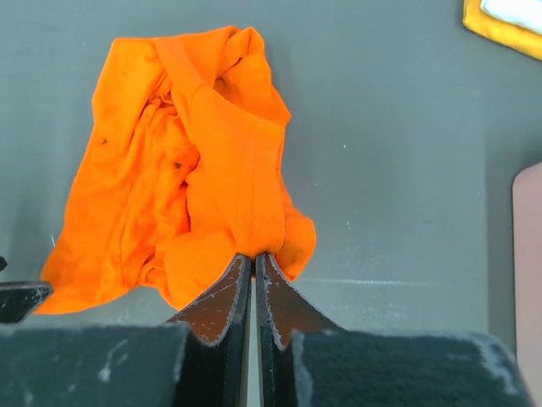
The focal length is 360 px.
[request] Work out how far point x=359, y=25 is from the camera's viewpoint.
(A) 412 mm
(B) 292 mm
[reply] A
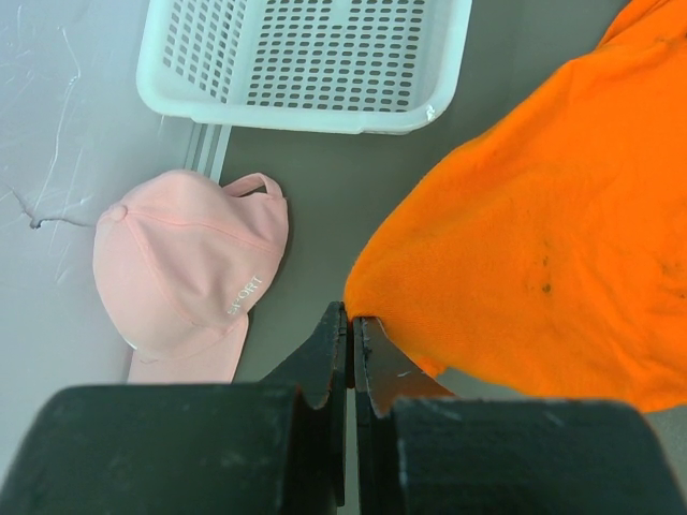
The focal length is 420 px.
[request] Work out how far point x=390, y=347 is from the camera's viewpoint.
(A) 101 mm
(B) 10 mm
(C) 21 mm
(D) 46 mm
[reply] A
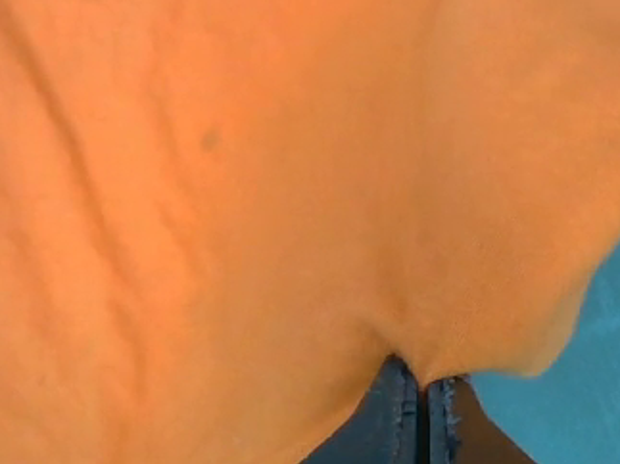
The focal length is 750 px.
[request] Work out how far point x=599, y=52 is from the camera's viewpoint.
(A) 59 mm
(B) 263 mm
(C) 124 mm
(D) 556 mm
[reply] B
